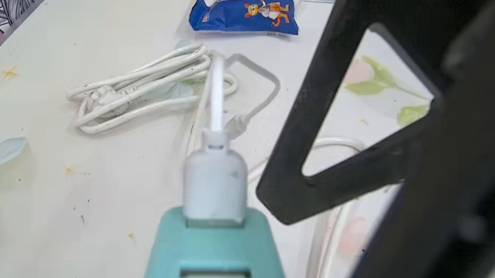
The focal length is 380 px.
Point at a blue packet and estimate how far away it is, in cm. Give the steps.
Pixel: (227, 10)
Opposite edges: (195, 1), (295, 15)
Size in pixels = √((295 − 195)² + (15 − 1)²) = 101 px
Actual size ≈ 13.4 cm
Distance from the camera = focal length × actual size ÷ size in pixels = 380 × 13.4 ÷ 101 = 50.4 cm
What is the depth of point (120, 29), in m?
0.537
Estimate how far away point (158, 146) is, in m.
0.395
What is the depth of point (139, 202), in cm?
35.4
